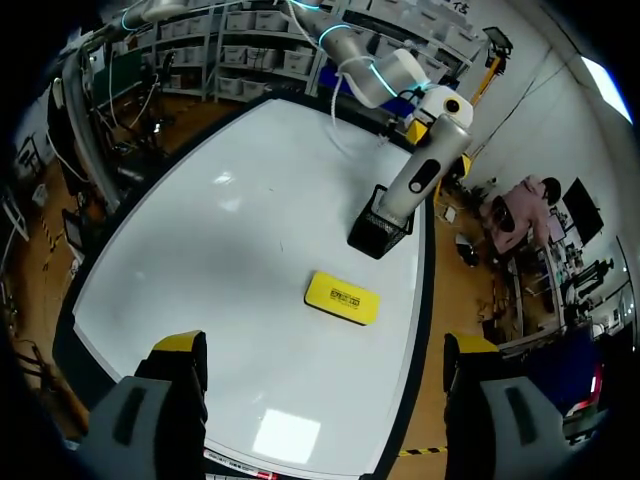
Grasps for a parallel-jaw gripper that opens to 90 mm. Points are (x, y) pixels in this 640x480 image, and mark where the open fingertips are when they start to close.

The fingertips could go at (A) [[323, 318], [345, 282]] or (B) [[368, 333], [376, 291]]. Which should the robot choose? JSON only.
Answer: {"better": "A", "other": "off_balance"}

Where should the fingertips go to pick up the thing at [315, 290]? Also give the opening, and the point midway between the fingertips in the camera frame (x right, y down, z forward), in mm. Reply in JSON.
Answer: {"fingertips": [[333, 325], [356, 283]], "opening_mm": 80, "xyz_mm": [31, 90, 316]}

